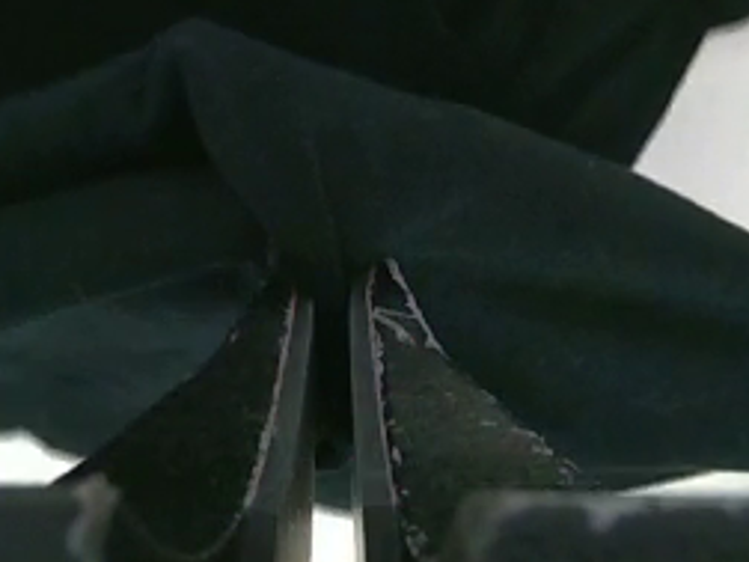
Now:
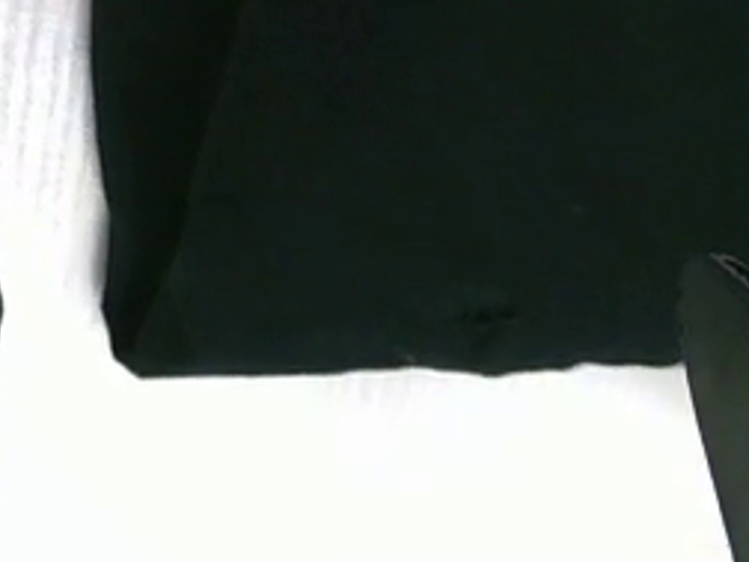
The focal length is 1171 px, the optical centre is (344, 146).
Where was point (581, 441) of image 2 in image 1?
out of view
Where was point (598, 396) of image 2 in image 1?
out of view
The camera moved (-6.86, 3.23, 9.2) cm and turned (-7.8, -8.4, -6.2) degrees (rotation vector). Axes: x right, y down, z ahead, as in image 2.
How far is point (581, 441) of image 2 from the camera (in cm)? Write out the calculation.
Match in image 1: out of view, so can't triangulate
Depth by eye ~ 31.0 cm
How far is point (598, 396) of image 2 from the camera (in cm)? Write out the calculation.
Match in image 1: out of view, so can't triangulate
Depth by eye ~ 30.3 cm
